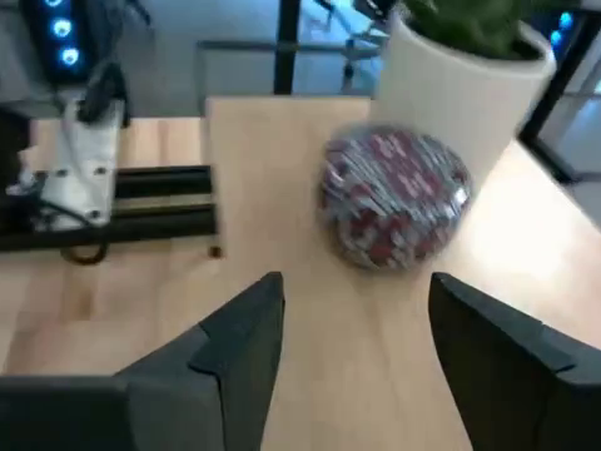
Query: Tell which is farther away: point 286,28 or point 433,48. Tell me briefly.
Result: Ranking point 286,28 and point 433,48 by depth, the farther comes out as point 286,28.
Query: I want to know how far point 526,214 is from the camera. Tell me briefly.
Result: In this image, the depth of point 526,214 is roughly 20.5 centimeters.
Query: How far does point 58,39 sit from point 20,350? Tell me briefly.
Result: A straight line from point 20,350 to point 58,39 would be 184.2 centimeters long.
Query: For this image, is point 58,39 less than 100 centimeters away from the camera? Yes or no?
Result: No.
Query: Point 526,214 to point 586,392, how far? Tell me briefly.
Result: Point 526,214 and point 586,392 are 17.8 centimeters apart.
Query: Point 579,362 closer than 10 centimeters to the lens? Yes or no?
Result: Yes.
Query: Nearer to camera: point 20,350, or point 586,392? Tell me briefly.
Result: Between point 20,350 and point 586,392, the one that comes first in depth is point 586,392.
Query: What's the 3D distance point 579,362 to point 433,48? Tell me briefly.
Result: The distance separating point 579,362 and point 433,48 is roughly 13.7 centimeters.
